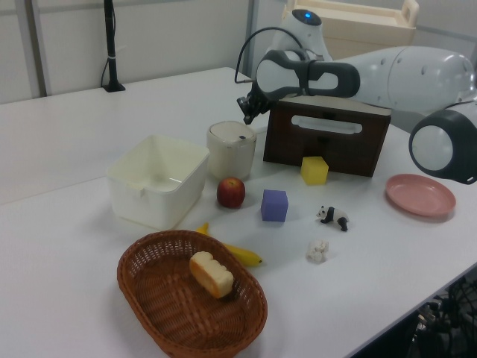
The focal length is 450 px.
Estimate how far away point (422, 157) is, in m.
0.680
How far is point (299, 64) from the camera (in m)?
0.879
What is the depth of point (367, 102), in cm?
82.7
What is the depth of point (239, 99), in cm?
116.5
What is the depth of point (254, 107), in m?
1.187
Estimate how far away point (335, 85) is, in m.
0.826
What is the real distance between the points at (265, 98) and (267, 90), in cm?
18.9
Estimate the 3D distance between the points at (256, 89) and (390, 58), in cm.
41.8
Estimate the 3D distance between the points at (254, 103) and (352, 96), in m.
0.392
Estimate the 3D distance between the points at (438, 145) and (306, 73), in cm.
30.4
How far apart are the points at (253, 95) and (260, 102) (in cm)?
3.0
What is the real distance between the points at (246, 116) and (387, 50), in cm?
50.2
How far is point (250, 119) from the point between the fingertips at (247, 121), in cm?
2.4
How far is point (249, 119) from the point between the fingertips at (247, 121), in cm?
2.5
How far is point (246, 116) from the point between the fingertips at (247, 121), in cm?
2.8
